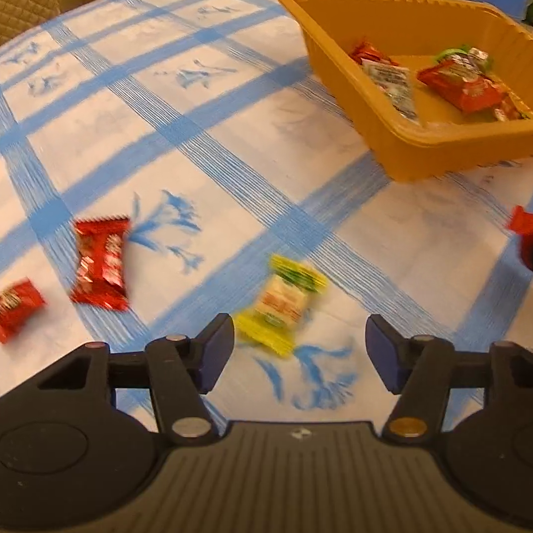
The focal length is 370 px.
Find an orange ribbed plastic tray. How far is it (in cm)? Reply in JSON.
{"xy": [410, 27], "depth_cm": 32.9}
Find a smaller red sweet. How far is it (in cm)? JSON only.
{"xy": [16, 303], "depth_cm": 15.1}
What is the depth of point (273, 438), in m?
0.06
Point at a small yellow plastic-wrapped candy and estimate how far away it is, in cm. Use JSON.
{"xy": [275, 314], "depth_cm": 17.2}
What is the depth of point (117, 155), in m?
0.24
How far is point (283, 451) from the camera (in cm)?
5.4
